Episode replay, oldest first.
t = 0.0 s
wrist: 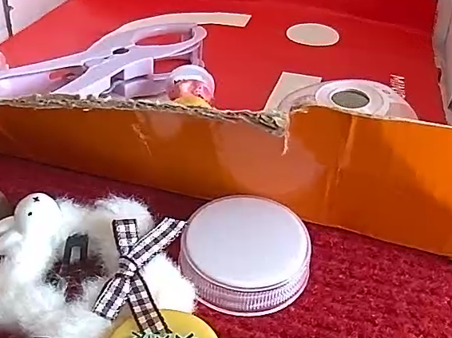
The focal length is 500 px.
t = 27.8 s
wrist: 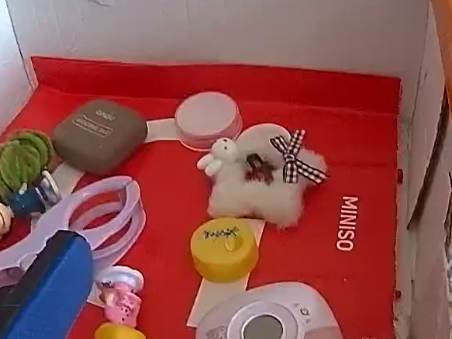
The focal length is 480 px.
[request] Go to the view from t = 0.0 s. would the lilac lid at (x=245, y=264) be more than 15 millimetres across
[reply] yep
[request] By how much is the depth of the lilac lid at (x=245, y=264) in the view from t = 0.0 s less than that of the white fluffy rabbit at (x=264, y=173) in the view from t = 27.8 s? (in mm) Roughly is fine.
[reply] 102 millimetres
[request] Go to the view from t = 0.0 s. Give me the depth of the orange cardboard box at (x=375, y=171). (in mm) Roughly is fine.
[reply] approximately 125 millimetres
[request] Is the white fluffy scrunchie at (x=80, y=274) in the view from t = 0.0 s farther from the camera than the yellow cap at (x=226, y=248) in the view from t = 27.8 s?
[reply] nope
